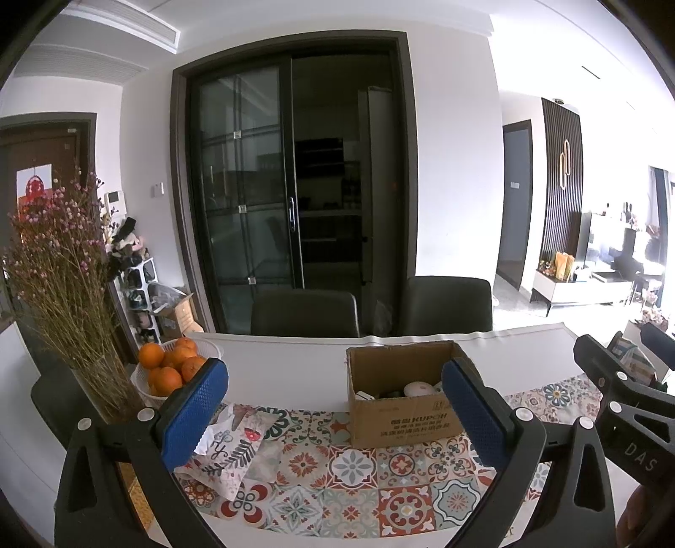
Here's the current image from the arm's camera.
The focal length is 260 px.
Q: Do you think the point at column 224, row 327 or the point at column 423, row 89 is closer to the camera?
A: The point at column 423, row 89.
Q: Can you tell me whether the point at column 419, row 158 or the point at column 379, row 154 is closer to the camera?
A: The point at column 419, row 158.
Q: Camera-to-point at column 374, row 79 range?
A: Approx. 1.36 metres.
